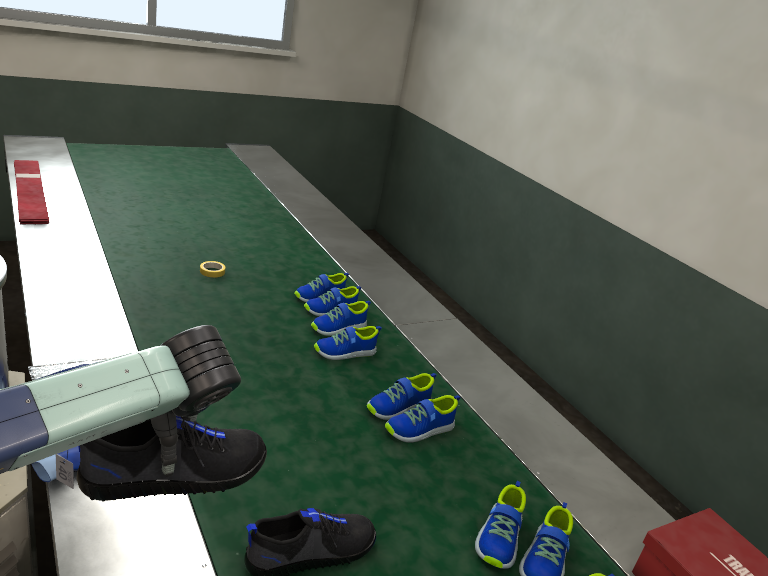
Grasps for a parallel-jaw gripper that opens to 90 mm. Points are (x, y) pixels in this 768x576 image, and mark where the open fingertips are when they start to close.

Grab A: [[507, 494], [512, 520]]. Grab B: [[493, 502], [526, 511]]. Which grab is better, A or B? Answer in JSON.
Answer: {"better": "B", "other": "too_narrow"}

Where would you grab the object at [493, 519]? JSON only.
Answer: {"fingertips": [[485, 515], [525, 527]]}

